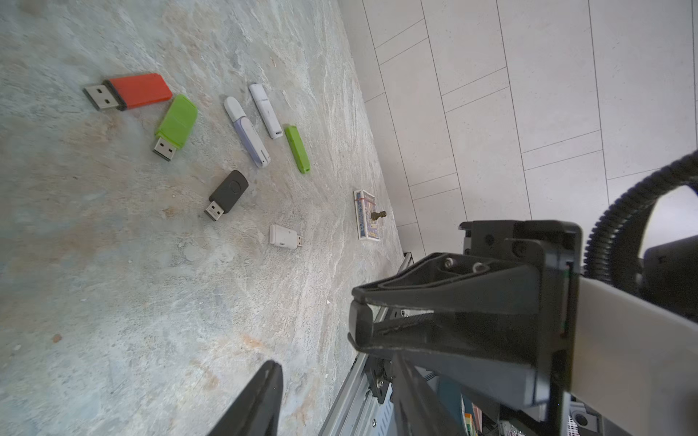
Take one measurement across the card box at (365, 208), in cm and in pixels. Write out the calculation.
True size ~ 8.4 cm
Endpoints: (363, 190), (369, 239)
Size in the image = sqrt((369 - 363)**2 + (239 - 190)**2) = 49 px
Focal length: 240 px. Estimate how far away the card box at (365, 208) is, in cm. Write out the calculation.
Distance = focal length * true size / size in the image = 240 * 8.4 / 49 = 41.1 cm
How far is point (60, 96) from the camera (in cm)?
13.5
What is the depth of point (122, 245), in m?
0.147
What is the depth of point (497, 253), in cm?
13.8
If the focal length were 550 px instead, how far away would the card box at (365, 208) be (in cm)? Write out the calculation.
Distance = focal length * true size / size in the image = 550 * 8.4 / 49 = 94.3 cm
